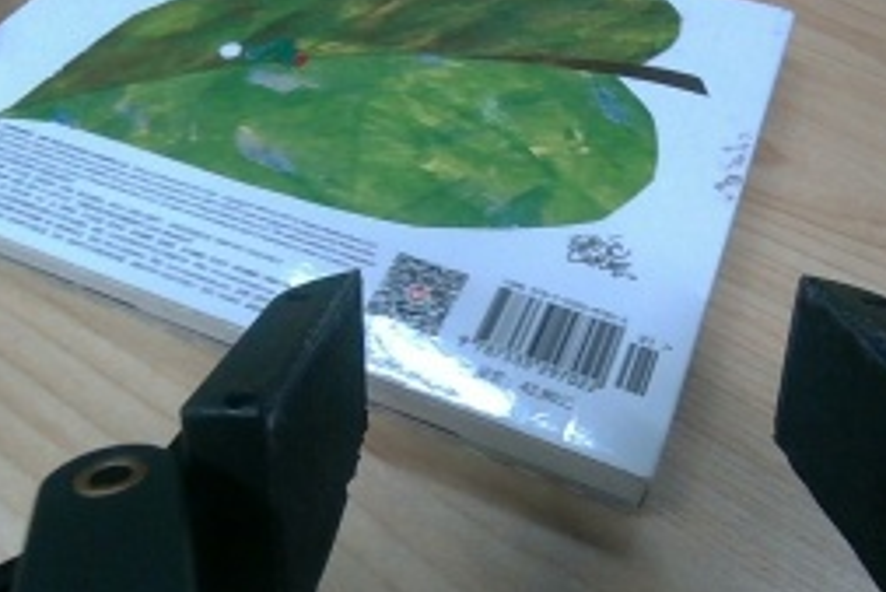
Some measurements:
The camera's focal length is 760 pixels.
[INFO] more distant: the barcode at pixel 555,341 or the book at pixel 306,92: the book
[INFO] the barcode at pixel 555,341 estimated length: 2.4 centimeters
